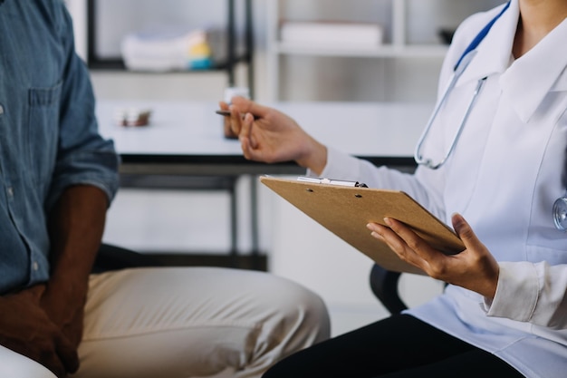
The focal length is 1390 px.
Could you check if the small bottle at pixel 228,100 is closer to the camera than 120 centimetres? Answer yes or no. No
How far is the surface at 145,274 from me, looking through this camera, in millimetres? 2320
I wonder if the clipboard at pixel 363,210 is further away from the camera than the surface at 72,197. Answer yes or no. No
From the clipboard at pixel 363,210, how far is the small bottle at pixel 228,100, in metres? 0.788
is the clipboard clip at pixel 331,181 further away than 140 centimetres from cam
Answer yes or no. Yes
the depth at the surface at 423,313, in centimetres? 212.3
